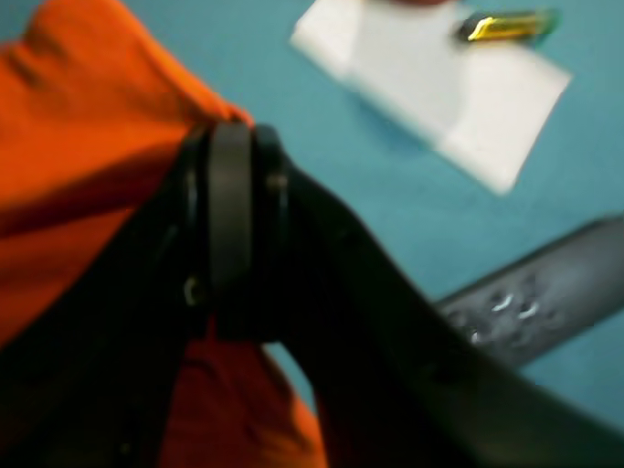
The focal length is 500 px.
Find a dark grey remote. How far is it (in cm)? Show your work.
Location: (561, 289)
Edges: (532, 254), (574, 335)
Size in the image = √((574 - 532)² + (335 - 254)²) = 91 px
Physical size ≈ 4.1 cm
Distance from the camera = focal length × physical size / size in the image = 500 × 4.1 / 91 = 22.5 cm
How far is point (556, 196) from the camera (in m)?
0.264
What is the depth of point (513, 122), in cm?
26.9
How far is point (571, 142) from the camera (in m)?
0.273
